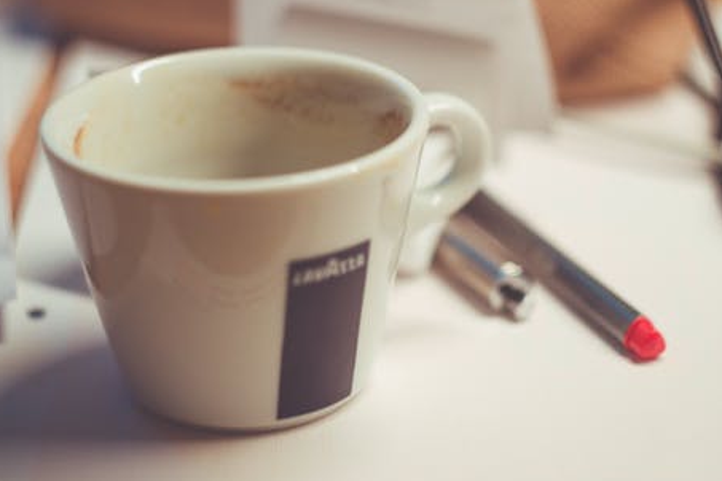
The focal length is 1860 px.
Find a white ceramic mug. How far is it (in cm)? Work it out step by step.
Location: (249, 220)
Opposite edges: (109, 332), (418, 89)
Span in pixels = sqrt((418 - 109)^2 + (332 - 89)^2) = 393 px
Real span ≈ 7.7 cm
Distance = focal length * real span / span in pixels = 1860 * 7.7 / 393 = 36.4 cm
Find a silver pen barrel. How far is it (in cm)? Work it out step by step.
Location: (483, 271)
Opposite edges: (442, 234), (529, 311)
Span in pixels = sqrt((529 - 442)^2 + (311 - 234)^2) = 116 px
Real span ≈ 2.6 cm
Distance = focal length * real span / span in pixels = 1860 * 2.6 / 116 = 41.7 cm
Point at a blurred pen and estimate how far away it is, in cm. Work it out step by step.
Location: (568, 279)
Opposite edges: (469, 201), (659, 354)
Span in pixels = sqrt((659 - 469)^2 + (354 - 201)^2) = 244 px
Real span ≈ 5.5 cm
Distance = focal length * real span / span in pixels = 1860 * 5.5 / 244 = 41.9 cm
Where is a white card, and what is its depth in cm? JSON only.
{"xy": [408, 27], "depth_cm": 49.7}
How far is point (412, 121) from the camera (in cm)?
36.7
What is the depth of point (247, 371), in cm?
36.2
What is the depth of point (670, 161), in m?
0.496
